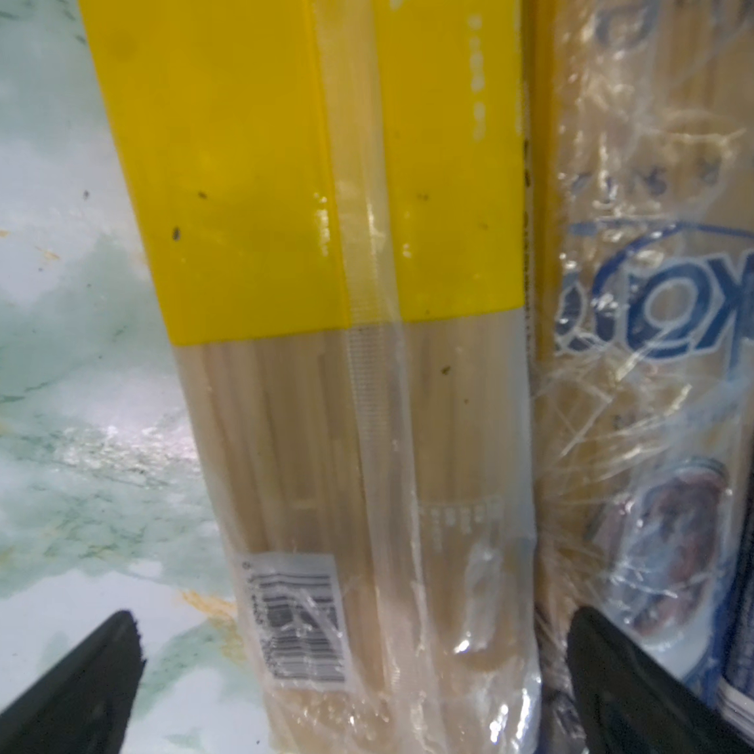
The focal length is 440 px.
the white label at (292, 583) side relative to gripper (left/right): left
